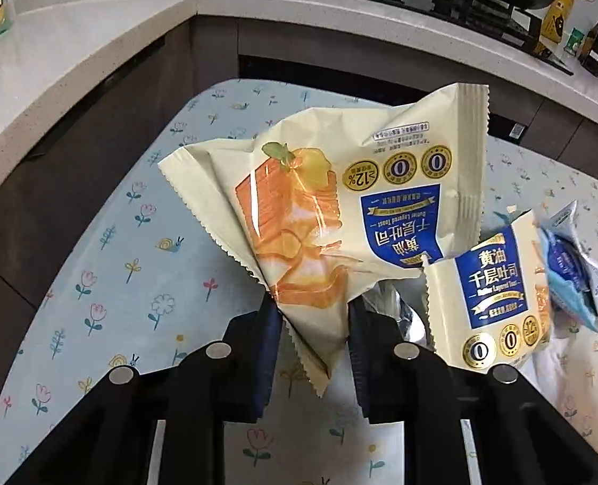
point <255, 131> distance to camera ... 32.6cm.
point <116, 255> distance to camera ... 22.9cm.
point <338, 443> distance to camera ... 16.8cm.
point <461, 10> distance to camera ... 52.5cm.
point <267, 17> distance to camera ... 45.0cm.
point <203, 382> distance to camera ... 7.1cm.
